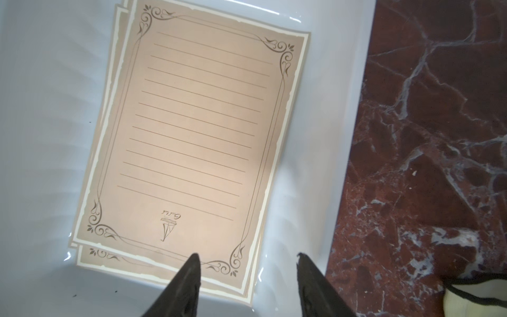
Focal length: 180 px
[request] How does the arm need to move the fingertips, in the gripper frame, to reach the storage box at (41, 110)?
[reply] 17.1 centimeters left, 5.6 centimeters up and 8.3 centimeters forward, relative to the hand.
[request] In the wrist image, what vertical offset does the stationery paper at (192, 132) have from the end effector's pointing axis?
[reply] 2.9 centimeters up relative to the gripper axis.
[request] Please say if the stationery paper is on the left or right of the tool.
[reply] From what I can see, left.
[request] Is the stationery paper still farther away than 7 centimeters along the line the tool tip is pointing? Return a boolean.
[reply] True
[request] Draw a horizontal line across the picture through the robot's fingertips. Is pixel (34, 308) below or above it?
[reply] Pixel (34, 308) appears below the robot's fingertips in the picture.
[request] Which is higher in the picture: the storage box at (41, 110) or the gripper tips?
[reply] The storage box at (41, 110) is higher in the picture.
